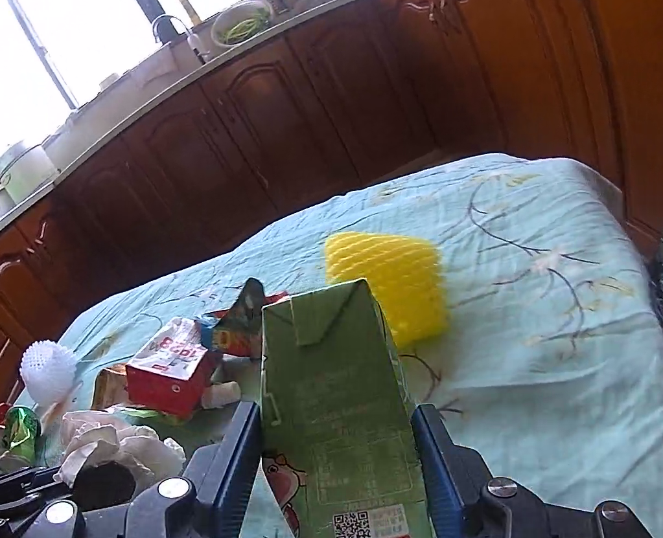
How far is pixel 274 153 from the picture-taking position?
1470 mm

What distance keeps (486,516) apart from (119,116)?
2.143 meters

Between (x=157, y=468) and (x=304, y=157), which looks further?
(x=304, y=157)

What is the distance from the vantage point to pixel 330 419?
0.101 meters

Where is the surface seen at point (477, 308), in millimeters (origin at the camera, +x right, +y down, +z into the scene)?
(89, 23, 233)

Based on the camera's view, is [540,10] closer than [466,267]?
No

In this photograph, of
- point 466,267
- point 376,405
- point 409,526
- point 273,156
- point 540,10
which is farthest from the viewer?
point 273,156

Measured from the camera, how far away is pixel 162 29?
160.1 cm

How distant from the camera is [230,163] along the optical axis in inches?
57.11

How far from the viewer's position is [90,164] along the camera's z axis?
51.97 inches

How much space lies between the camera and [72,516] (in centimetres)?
5.7

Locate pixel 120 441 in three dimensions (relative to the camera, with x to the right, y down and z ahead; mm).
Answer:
(-96, 75, 149)

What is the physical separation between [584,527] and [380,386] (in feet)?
0.214

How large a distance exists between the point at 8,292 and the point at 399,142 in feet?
4.836

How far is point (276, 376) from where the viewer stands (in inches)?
4.25

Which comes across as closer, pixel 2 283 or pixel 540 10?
pixel 540 10

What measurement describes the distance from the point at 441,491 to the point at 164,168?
1546mm

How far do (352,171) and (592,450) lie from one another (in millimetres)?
1501

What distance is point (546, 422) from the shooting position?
15.5 centimetres

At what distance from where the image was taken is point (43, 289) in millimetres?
1034

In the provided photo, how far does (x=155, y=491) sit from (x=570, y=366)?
185 millimetres

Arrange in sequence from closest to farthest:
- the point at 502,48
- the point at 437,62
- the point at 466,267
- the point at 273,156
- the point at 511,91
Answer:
the point at 466,267 → the point at 502,48 → the point at 511,91 → the point at 437,62 → the point at 273,156

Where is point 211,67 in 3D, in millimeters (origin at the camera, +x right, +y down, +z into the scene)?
(-429, -742, 1273)
